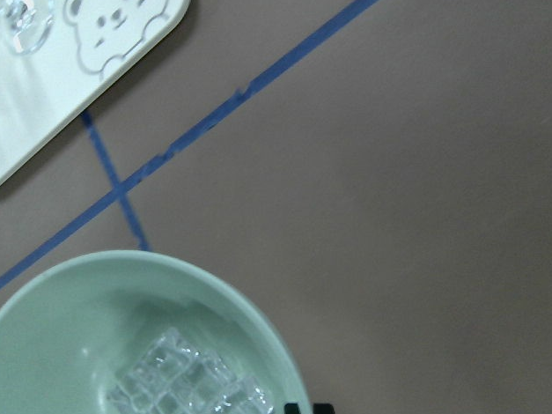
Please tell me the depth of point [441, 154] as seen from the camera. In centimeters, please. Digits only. 24.7
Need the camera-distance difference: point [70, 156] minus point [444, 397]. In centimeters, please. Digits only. 11.1
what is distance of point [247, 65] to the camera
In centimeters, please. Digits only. 29.5
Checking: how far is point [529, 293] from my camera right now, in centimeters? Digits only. 23.0
